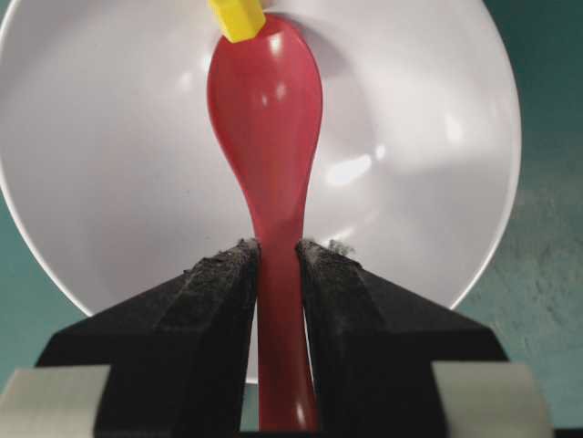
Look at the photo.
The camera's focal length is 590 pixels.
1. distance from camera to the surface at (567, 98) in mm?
239 mm
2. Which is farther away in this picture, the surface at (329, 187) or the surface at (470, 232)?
the surface at (329, 187)
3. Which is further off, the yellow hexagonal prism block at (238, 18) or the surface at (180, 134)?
the surface at (180, 134)
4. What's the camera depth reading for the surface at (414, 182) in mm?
231 mm
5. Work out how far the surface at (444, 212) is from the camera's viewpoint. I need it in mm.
217 mm
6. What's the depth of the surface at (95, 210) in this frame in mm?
225 mm
